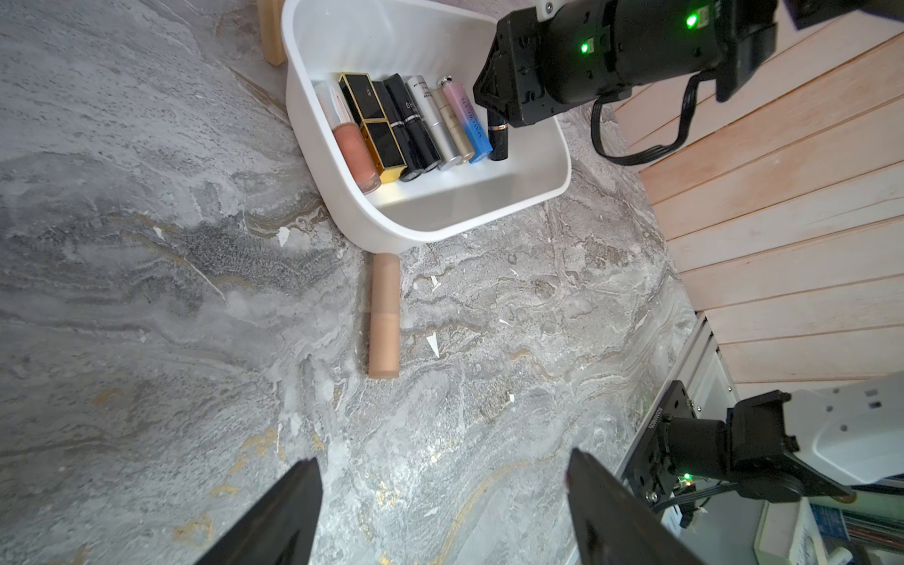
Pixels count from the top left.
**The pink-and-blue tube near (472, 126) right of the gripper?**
Yes.

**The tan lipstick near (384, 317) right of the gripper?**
No.

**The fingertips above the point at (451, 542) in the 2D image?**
Yes.

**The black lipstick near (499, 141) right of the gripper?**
Yes.

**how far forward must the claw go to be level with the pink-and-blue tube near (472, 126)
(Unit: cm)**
Estimated 26.1 cm.

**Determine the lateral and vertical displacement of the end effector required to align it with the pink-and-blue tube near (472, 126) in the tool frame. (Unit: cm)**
The gripper should go 2.6 cm right and 8.1 cm up.

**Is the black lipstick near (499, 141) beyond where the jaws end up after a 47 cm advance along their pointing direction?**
No.

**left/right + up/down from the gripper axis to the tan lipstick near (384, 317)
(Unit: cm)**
The sideways and vertical offset from the gripper's axis to the tan lipstick near (384, 317) is 4.0 cm left and 2.4 cm down.

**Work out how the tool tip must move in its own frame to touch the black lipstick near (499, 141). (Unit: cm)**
Using the gripper's own axes, the move from the fingertips to the black lipstick near (499, 141) is 5.5 cm right, 6.9 cm up and 27.4 cm forward.

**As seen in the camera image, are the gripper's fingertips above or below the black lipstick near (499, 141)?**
In the camera image, the gripper's fingertips are below the black lipstick near (499, 141).

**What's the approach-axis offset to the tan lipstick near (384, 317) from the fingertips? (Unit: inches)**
Roughly 4.7 in.

